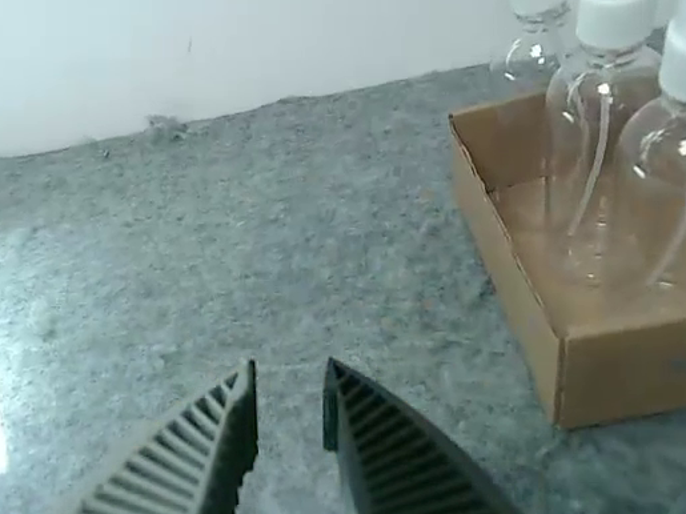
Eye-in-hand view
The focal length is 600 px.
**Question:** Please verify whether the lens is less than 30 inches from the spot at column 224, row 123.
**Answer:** Yes

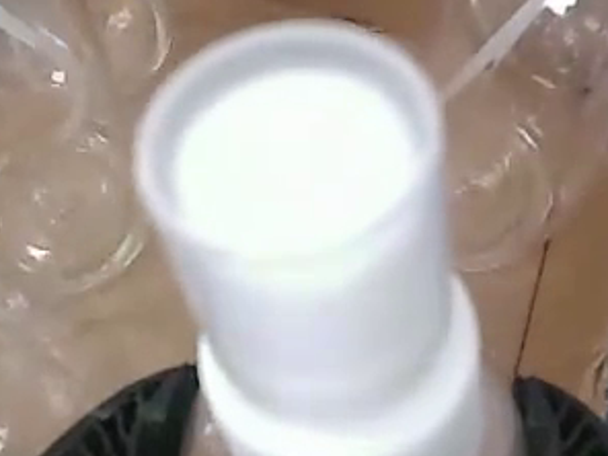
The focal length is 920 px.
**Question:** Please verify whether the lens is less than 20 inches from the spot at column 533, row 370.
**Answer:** Yes

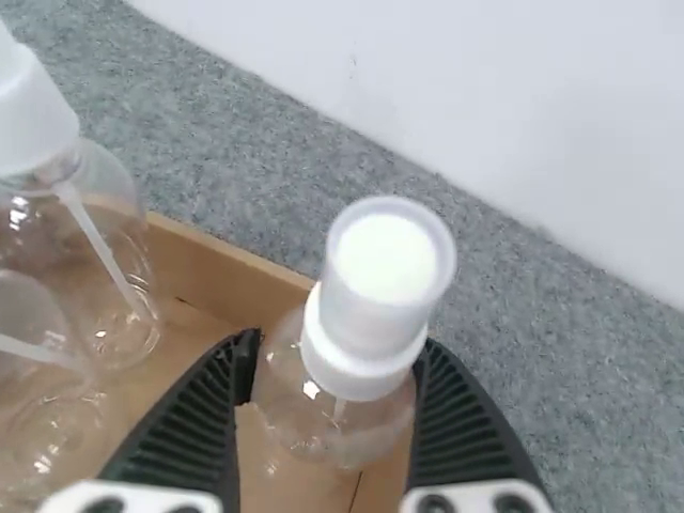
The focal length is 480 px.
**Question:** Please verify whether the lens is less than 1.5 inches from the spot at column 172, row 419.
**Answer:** No

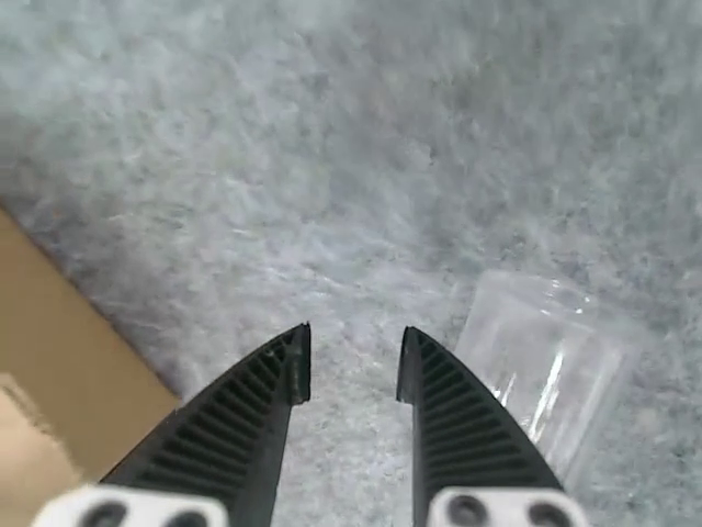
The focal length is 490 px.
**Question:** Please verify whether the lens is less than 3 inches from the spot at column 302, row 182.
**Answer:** No

